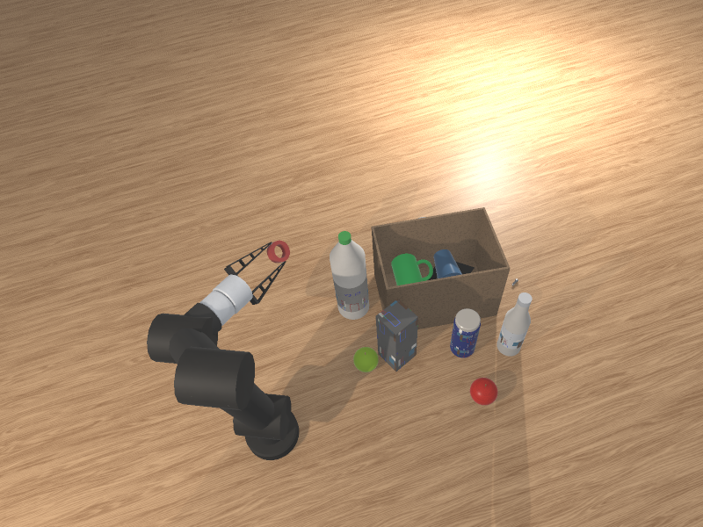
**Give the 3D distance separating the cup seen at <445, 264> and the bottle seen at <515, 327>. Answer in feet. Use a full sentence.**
The 3D distance between the cup seen at <445, 264> and the bottle seen at <515, 327> comes to 0.7 feet.

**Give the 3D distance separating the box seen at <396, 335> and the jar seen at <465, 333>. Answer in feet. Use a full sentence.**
The 3D distance between the box seen at <396, 335> and the jar seen at <465, 333> comes to 0.6 feet.

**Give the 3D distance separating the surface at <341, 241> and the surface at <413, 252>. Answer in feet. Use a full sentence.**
The 3D distance between the surface at <341, 241> and the surface at <413, 252> comes to 1.0 feet.

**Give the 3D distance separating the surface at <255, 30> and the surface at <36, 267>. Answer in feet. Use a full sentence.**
The 3D distance between the surface at <255, 30> and the surface at <36, 267> comes to 4.6 feet.

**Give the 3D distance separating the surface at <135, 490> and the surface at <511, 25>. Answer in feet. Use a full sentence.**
The 3D distance between the surface at <135, 490> and the surface at <511, 25> comes to 7.2 feet.

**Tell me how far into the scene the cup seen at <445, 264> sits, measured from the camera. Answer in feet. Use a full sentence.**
From the lens, the cup seen at <445, 264> is about 4.4 feet away.

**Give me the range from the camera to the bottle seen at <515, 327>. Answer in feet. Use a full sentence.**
The depth of the bottle seen at <515, 327> is 4.2 feet.

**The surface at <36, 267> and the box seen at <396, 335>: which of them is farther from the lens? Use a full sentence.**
Seen from the camera, of the surface at <36, 267> and the box seen at <396, 335> the further one is the surface at <36, 267>.

